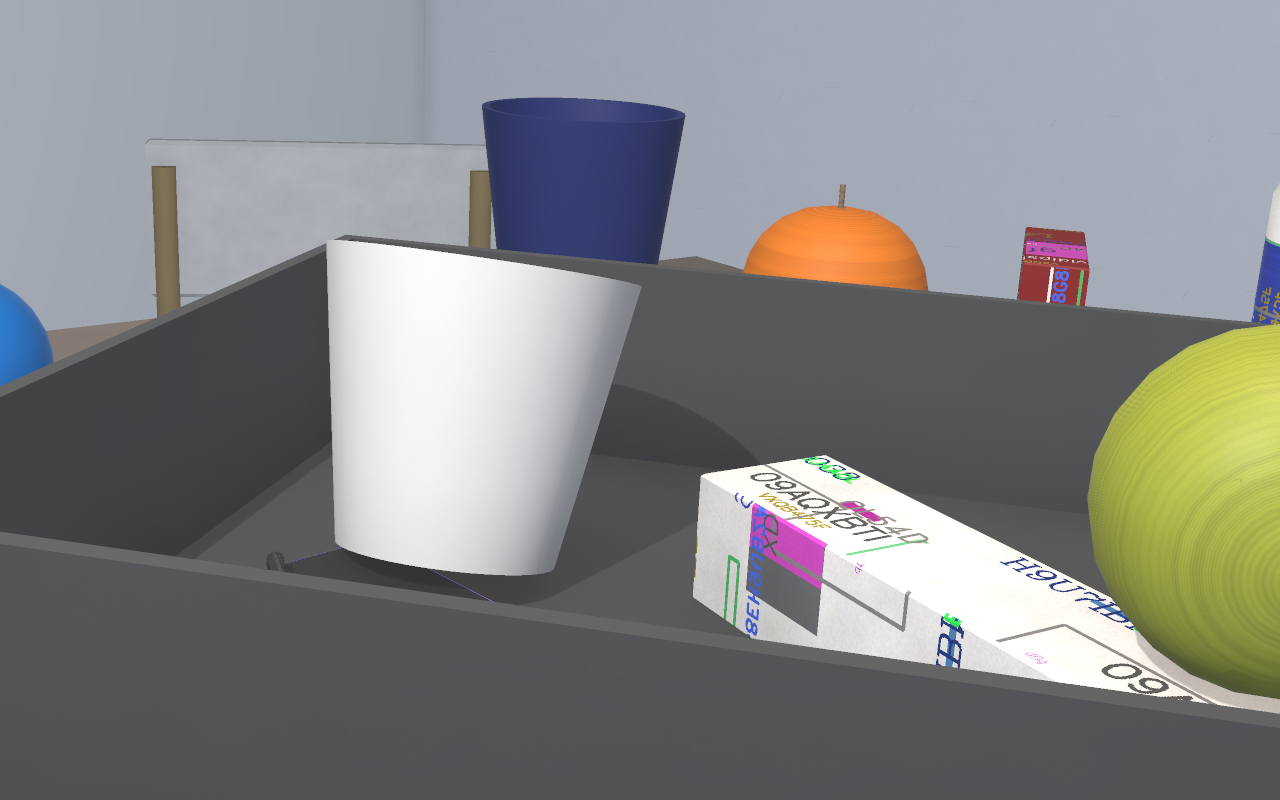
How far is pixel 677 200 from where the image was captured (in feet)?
14.34

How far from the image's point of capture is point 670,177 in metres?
0.71

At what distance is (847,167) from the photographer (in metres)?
4.09

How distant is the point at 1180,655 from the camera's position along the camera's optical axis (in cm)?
31.8

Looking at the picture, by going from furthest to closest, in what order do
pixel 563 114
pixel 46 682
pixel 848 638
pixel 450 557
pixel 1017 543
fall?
pixel 563 114, pixel 1017 543, pixel 450 557, pixel 848 638, pixel 46 682

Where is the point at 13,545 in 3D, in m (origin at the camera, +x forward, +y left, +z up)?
(0.290, 0.116, -0.027)

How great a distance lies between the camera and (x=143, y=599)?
0.29m

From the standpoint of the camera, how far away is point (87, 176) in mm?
3727

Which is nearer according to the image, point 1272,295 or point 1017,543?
point 1017,543

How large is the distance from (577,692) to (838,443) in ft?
0.98

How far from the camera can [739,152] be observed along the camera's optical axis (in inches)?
166.89

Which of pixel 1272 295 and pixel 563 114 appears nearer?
pixel 1272 295

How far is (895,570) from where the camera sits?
386 mm

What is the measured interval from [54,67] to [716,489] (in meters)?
3.52

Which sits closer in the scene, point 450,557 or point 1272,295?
point 450,557

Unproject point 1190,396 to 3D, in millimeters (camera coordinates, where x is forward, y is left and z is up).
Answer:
(310, -108, 1)

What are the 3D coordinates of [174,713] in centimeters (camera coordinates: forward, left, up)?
(29.2, 8.6, -5.8)

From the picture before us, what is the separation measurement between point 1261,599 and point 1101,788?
65 mm

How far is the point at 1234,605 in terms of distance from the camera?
30.1 centimetres

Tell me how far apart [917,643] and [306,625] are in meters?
0.16

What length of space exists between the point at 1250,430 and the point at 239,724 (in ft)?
0.65

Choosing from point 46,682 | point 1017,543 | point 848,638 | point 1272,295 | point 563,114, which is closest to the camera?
point 46,682

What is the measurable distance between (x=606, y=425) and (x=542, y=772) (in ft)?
0.99
